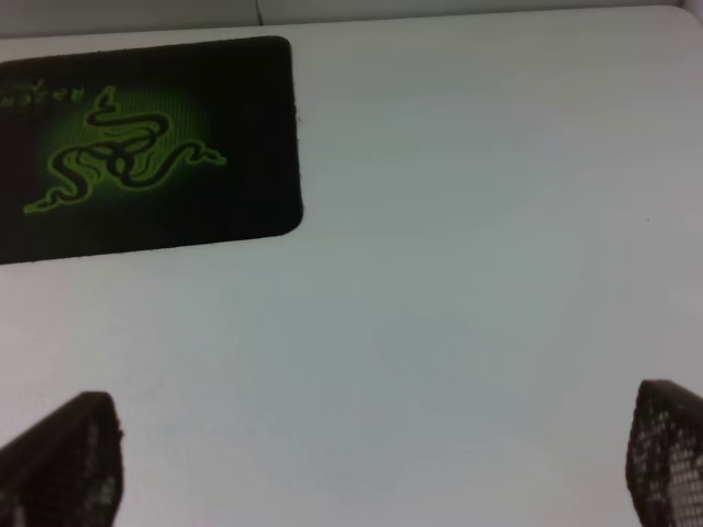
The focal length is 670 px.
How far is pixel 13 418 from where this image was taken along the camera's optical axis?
404mm

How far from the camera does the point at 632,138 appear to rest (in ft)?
1.744

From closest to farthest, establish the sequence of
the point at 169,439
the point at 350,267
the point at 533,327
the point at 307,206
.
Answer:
the point at 169,439 < the point at 533,327 < the point at 350,267 < the point at 307,206

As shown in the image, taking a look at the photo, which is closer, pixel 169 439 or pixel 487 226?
pixel 169 439

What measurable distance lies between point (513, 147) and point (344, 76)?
0.167m

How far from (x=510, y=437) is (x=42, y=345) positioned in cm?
29.8

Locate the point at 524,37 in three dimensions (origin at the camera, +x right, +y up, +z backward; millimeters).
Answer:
(156, 207, -617)

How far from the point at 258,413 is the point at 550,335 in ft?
0.618

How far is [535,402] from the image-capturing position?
1.304ft

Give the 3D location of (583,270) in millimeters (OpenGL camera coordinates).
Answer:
(155, -4, -455)

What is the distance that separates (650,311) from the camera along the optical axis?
0.433 m

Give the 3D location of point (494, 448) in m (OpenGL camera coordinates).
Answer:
(0.080, -0.105, -0.382)

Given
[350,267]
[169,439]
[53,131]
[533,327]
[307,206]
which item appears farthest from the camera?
[53,131]

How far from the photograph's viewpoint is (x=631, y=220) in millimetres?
481

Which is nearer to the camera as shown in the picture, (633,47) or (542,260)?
(542,260)

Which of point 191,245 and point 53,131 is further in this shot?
point 53,131

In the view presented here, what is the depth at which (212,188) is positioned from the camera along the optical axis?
51.5cm

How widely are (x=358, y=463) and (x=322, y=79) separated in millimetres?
352

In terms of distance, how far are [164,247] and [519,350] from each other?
256mm

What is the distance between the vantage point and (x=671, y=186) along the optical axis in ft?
1.640

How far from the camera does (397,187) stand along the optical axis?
509mm

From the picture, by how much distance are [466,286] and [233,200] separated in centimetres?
18.7

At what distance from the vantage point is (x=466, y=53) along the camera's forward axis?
0.608 metres
